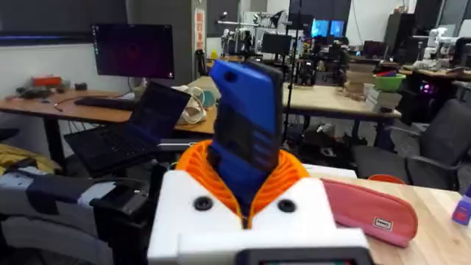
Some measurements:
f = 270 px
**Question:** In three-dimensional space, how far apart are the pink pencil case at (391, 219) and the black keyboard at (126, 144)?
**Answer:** About 80.0 centimetres.

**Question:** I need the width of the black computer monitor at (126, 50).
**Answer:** About 33.1 centimetres.

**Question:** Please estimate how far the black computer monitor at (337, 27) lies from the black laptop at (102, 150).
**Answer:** About 655.5 centimetres.

